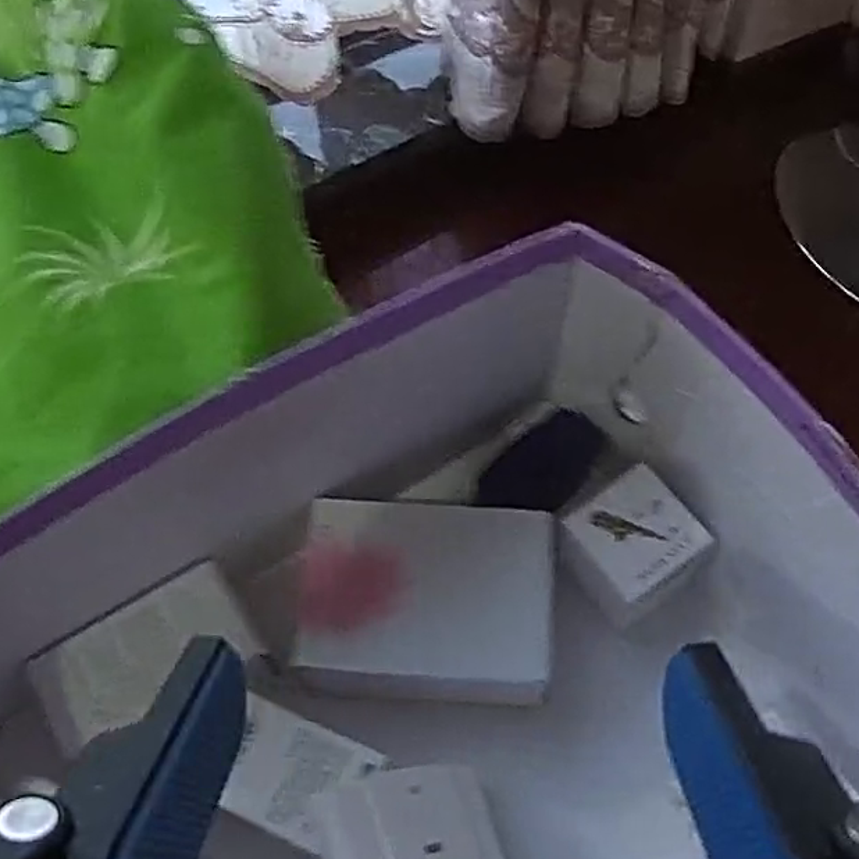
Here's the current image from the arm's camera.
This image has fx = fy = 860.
Seen from the camera, which is farther off, the purple-rimmed box @ <856, 647> or the white box @ <416, 603>?
the white box
How wide is the white box @ <416, 603> where the fingers would close on it? (Unit: centimetres) Round it.
9 cm
how far is it the purple-rimmed box @ <856, 647> to the white box @ <416, 603>
(Unit: centimetres) Round it.
15 cm
